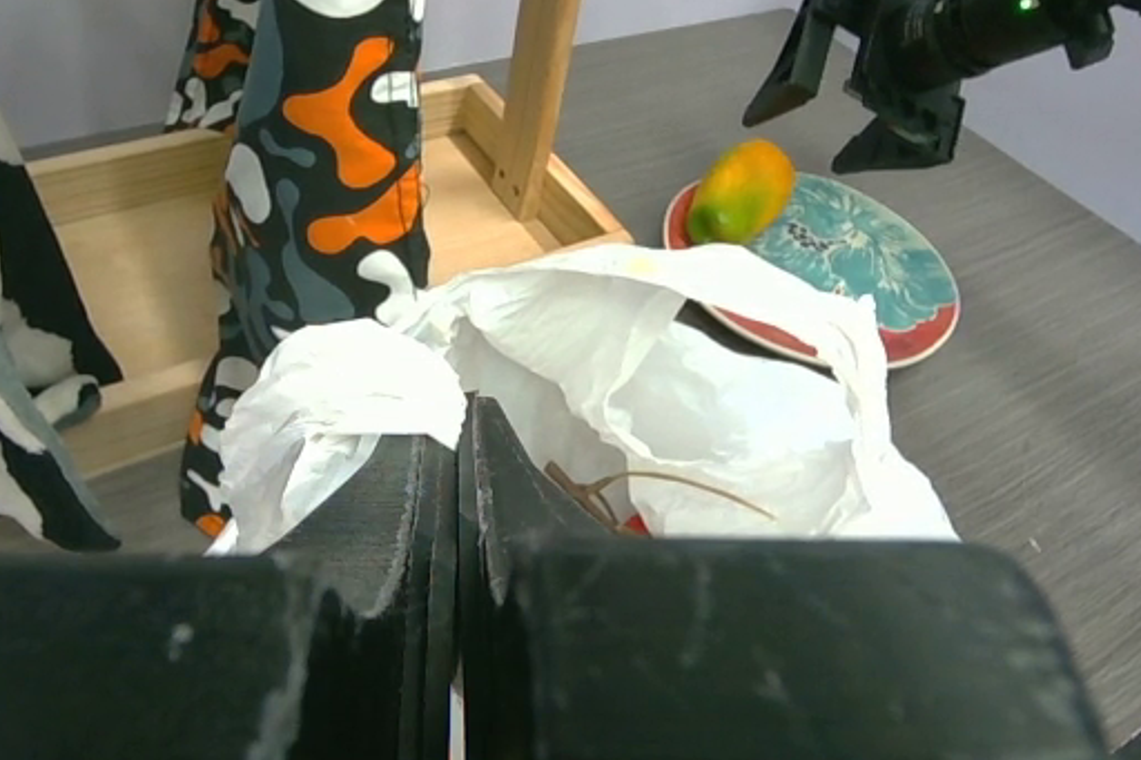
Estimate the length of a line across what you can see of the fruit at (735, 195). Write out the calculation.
True span ≈ 5.8 cm
Endpoints: (710, 170), (767, 227)
Apparent span = √((767 − 710)² + (227 − 170)²) = 81 px
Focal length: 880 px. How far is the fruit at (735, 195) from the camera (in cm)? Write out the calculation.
Distance from the camera = focal length × true span / apparent span = 880 × 5.8 / 81 = 63.0 cm
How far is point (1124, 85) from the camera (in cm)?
76.4
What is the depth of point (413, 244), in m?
0.318
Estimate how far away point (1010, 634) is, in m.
0.033
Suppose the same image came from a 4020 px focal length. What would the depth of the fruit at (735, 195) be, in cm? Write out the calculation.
Distance from the camera = focal length × true span / apparent span = 4020 × 5.8 / 81 = 287.9 cm
